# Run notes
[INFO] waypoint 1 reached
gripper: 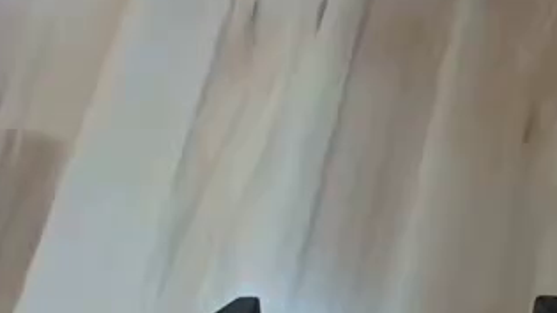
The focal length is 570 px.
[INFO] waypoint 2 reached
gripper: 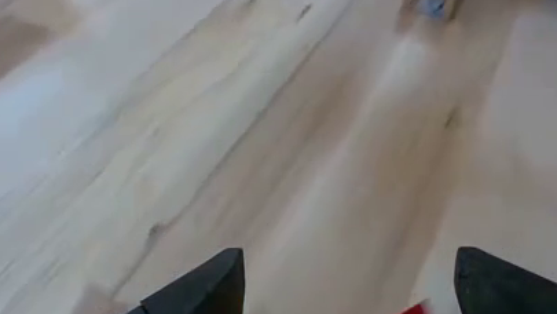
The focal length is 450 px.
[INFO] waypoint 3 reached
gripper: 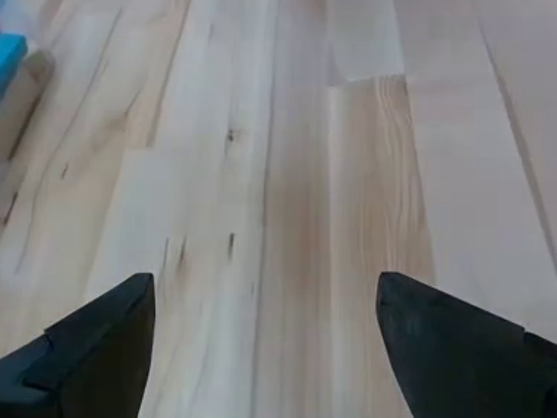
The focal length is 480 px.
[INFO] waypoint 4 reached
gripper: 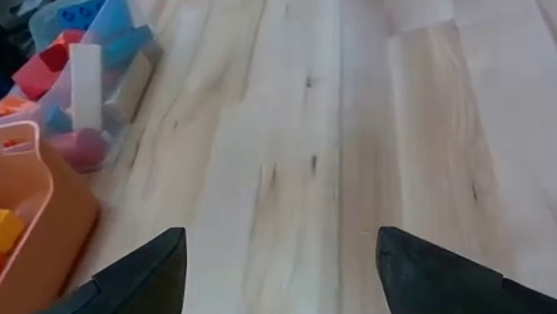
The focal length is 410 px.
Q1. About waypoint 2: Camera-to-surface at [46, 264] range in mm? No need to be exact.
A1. 134 mm.

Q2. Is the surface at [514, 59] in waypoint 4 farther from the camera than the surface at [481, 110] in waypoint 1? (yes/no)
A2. Yes.

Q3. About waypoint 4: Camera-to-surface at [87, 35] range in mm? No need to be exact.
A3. 352 mm.

